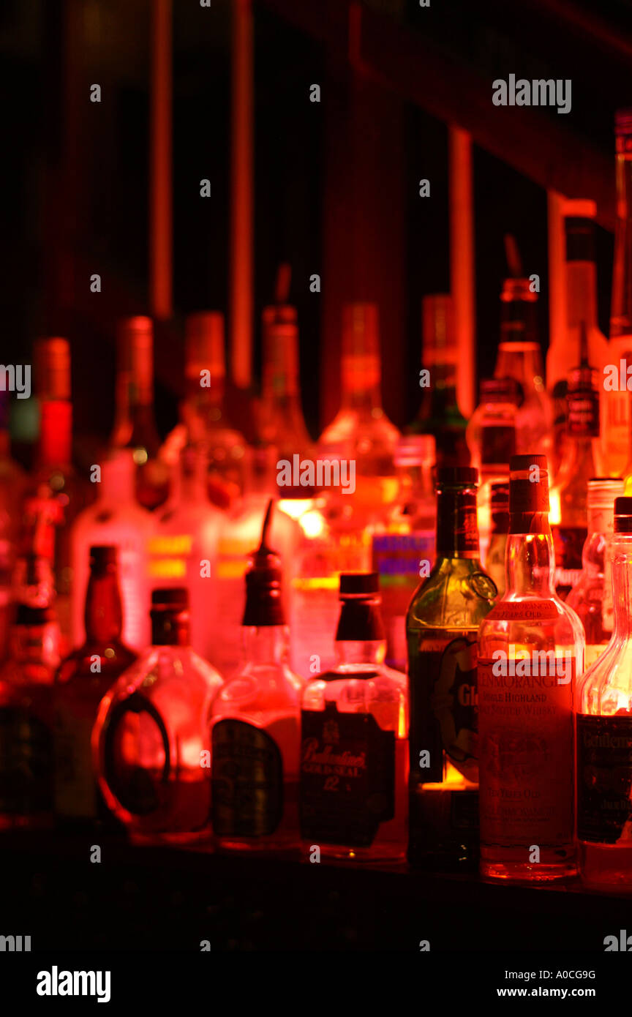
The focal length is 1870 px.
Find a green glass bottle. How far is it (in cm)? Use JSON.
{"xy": [446, 683], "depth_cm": 131.1}
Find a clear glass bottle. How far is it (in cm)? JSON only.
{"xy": [527, 699], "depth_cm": 125.3}
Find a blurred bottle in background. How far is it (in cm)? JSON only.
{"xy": [138, 409], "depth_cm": 178.8}
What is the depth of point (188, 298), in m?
2.38
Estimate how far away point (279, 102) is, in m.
2.24
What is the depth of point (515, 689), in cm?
125.4
